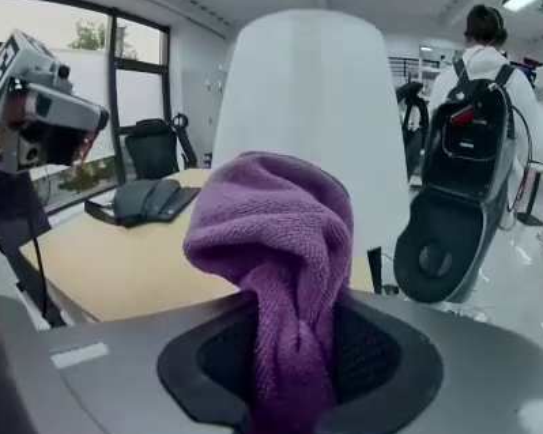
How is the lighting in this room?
Bright, with daylight and ceiling light.
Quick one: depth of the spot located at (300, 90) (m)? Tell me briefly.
0.11 meters from the camera.
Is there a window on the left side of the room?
Yes, there is.
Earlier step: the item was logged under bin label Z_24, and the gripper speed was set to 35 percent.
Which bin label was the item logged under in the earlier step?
The item was logged under bin label Z_24.
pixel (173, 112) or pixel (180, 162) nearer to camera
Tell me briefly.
Pixel (180, 162), it seems.
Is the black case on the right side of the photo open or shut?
The black case on the right is hanging open.
